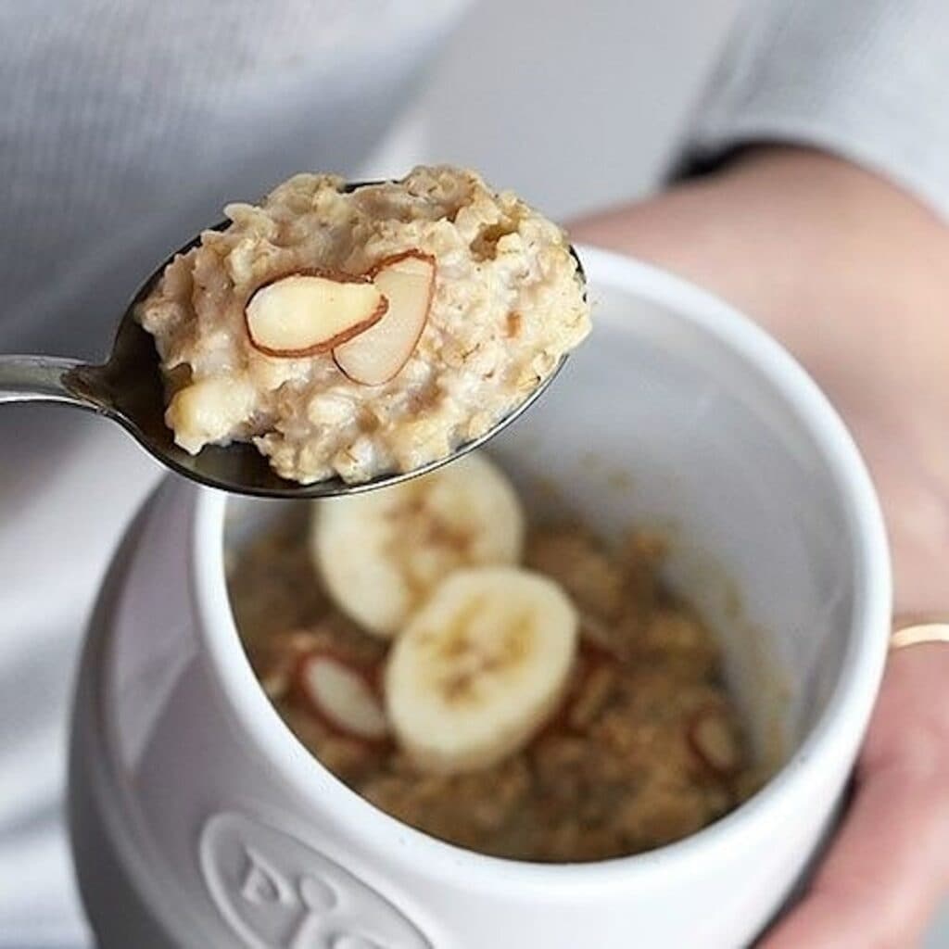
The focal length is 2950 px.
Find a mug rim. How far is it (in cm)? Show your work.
Location: (722, 829)
Endpoints: (290, 782), (879, 507)
Size in the image = √((879 − 290)² + (782 − 507)²) = 650 px
True size ≈ 8.3 cm
Depth = focal length × true size ÷ size in the image = 2950 × 8.3 ÷ 650 = 37.7 cm
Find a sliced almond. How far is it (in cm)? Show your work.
Location: (312, 312)
Endpoints: (247, 325), (385, 297)
Size in the image = √((385 − 247)² + (325 − 297)²) = 141 px
True size ≈ 1.6 cm
Depth = focal length × true size ÷ size in the image = 2950 × 1.6 ÷ 141 = 33.5 cm
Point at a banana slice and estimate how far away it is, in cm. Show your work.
Location: (413, 539)
Endpoints: (322, 579), (514, 493)
Size in the image = √((514 − 322)² + (579 − 493)²) = 210 px
True size ≈ 3.2 cm
Depth = focal length × true size ÷ size in the image = 2950 × 3.2 ÷ 210 = 45.0 cm
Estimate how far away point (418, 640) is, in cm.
43.4
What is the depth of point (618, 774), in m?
0.43
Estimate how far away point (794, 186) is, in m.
0.49
